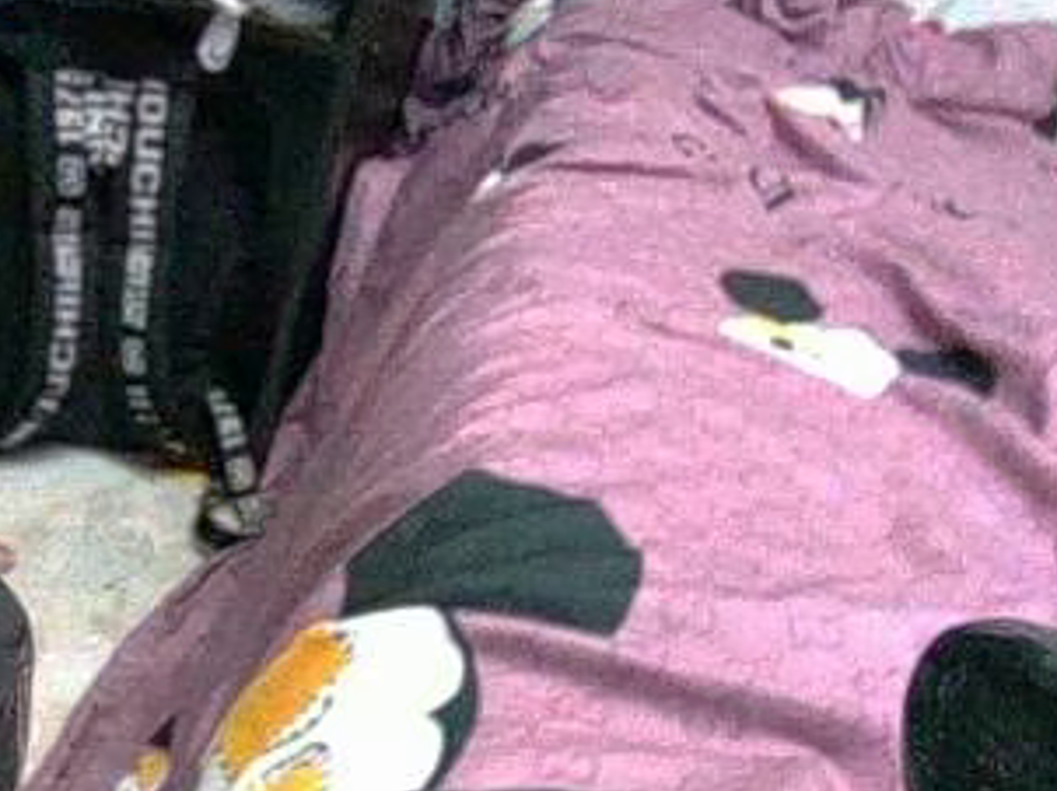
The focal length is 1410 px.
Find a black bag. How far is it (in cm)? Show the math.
Pixel: (78, 302)
Endpoints: (57, 439), (191, 52)
Size in the image = sqrt((191 - 57)^2 + (439 - 52)^2) = 410 px
Actual size ≈ 32.6 cm
Distance = focal length * actual size / size in the image = 1410 * 32.6 / 410 = 112.1 cm
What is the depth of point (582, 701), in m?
0.374
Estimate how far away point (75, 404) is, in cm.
114.5
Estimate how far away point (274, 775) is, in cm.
39.2
